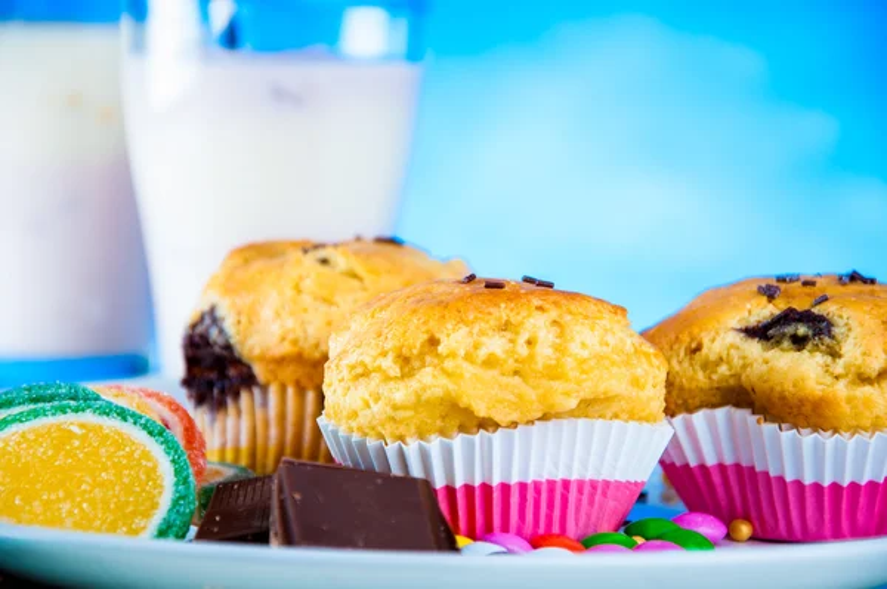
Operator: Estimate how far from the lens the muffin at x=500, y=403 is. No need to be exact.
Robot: Approximately 15 in.
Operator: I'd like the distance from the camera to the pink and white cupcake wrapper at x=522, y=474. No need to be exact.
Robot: Approximately 15 in.
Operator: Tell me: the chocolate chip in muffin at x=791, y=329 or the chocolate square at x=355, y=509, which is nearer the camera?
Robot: The chocolate square.
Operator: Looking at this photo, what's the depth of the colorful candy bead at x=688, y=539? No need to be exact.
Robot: Approximately 15 in.
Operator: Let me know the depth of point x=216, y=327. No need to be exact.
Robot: Approximately 18 in.
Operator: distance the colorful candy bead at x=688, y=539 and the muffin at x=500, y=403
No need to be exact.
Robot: Approximately 2 in.
